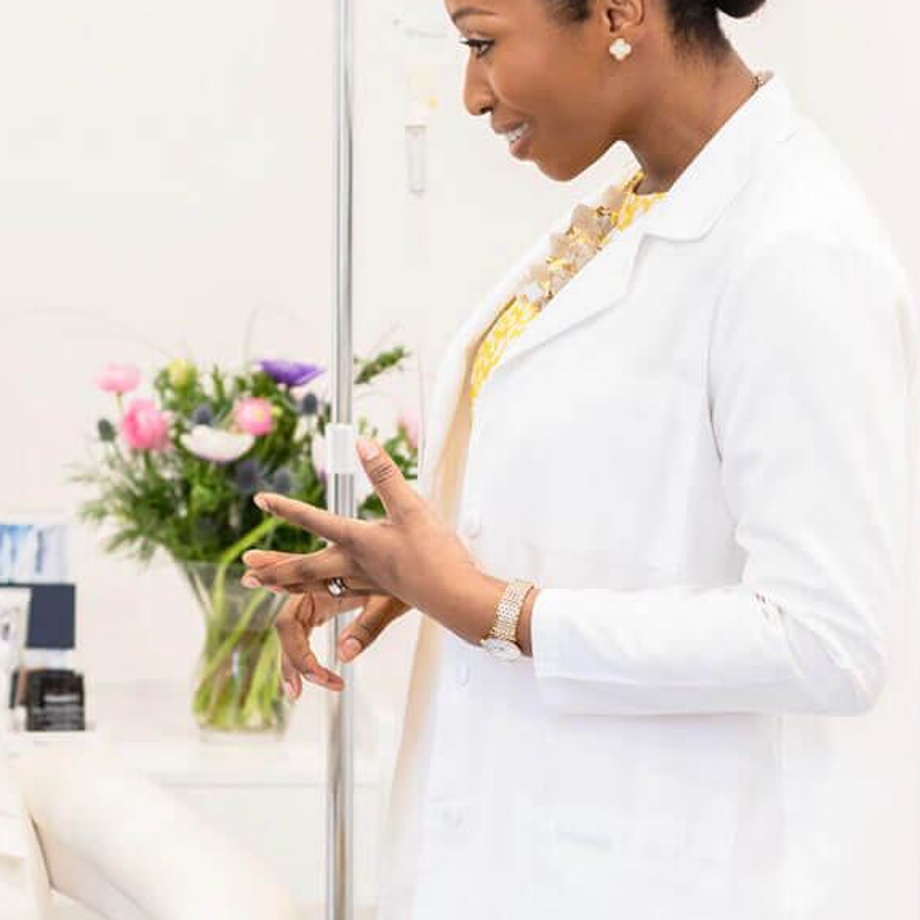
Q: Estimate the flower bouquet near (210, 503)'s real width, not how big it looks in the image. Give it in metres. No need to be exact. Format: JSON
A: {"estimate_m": 0.3}
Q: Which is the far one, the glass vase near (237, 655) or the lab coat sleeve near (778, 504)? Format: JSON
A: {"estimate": "glass vase"}
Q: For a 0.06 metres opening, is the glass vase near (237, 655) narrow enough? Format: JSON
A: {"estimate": false}
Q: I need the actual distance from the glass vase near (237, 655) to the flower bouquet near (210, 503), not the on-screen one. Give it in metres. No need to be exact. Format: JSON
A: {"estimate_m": 0.2}
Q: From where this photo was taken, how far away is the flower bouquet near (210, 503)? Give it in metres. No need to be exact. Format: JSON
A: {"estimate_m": 3.3}
